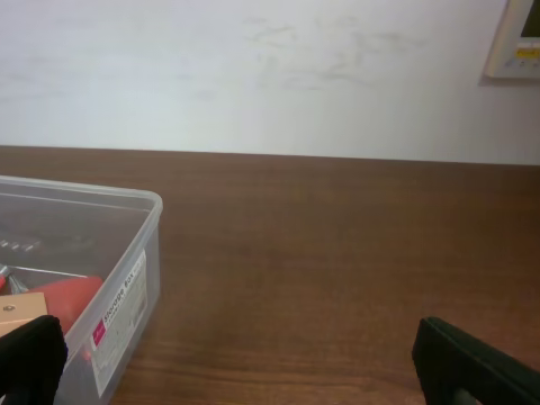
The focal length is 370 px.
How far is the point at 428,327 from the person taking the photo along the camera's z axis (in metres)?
0.094

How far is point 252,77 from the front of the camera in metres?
0.561

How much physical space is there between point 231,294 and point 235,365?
74 mm

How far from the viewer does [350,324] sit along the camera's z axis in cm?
32.0

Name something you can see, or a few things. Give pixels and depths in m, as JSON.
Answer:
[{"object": "label", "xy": [116, 315], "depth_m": 0.217}]

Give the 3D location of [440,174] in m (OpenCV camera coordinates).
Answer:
(0.263, -0.043, 0.591)

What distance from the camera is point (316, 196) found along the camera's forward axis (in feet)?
1.670

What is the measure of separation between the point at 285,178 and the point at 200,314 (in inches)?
11.14

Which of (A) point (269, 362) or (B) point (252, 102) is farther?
(B) point (252, 102)

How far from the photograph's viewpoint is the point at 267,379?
0.882 ft

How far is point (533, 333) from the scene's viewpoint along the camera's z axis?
0.327 metres

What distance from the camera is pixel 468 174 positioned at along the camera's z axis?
59.6 cm

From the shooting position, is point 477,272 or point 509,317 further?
point 477,272

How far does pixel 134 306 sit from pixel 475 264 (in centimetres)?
34.5

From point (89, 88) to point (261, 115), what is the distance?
0.917ft

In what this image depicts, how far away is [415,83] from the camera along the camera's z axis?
1.874 feet

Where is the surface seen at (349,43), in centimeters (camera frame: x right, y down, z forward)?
(11.4, -23.2, 54.0)
